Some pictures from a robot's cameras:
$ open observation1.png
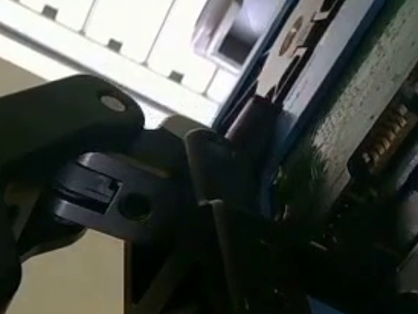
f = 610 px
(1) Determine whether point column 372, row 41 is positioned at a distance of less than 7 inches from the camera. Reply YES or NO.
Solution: YES
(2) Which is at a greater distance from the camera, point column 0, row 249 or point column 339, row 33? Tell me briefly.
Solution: Probably point column 339, row 33.
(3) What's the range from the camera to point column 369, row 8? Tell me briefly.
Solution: That's 4.8 inches.
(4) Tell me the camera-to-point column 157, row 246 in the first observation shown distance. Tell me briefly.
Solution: That's 4.5 inches.
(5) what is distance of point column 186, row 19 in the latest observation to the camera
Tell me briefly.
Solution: I'd say 14.3 inches.
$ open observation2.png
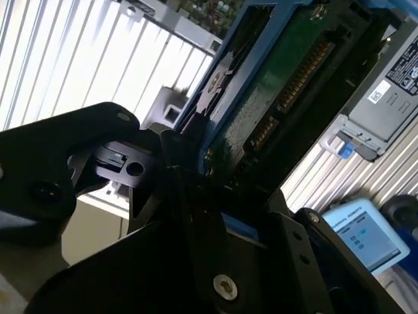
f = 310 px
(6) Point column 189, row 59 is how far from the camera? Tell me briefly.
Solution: Looks like 19.1 inches.
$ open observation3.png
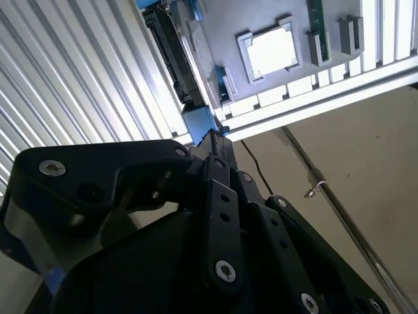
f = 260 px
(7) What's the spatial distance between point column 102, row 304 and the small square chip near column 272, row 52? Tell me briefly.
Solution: Best guess: 11.8 inches.
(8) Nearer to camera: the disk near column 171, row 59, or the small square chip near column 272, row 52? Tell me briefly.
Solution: Going with the disk.
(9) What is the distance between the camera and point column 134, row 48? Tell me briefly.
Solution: It's about 12.2 inches away.
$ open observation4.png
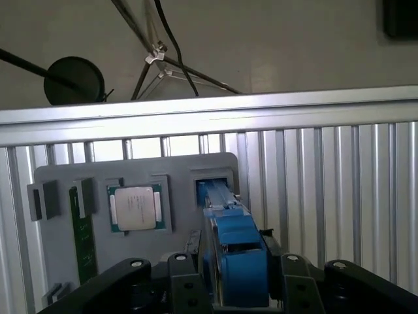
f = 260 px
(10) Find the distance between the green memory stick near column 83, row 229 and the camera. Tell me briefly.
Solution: It's about 9.8 inches away.
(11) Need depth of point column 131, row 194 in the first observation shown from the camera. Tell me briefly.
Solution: That's 4.4 inches.
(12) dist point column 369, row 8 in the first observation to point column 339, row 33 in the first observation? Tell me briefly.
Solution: Approximately 0.4 inches.
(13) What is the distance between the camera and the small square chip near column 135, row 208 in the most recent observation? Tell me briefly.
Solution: I'd estimate 10.0 inches.
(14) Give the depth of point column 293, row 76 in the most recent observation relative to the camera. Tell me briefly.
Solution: The depth is 41.6 inches.
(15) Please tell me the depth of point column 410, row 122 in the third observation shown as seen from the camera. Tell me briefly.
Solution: I'd say 47.3 inches.
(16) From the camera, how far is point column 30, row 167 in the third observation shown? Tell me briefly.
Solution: About 2.7 inches.
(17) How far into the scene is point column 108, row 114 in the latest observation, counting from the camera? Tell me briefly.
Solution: Roughly 10.5 inches.
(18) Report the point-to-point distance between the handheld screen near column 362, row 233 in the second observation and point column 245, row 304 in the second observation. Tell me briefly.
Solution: Somewhere around 25.4 inches.
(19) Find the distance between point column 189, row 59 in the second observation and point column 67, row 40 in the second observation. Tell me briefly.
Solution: Looks like 7.5 inches.
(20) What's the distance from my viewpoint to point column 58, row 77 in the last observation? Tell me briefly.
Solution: Approximately 35.6 inches.
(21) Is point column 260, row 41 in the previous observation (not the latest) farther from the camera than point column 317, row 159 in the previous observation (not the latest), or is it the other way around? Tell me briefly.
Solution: Point column 317, row 159 in the previous observation (not the latest), I'd say.
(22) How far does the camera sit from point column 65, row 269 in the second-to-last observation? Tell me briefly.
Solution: Close to 2.5 inches.
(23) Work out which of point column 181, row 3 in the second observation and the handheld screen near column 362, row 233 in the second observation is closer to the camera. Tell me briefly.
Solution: Going with point column 181, row 3 in the second observation.
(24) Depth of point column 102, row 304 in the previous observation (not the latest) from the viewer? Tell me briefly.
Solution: 2.1 inches, roughly.
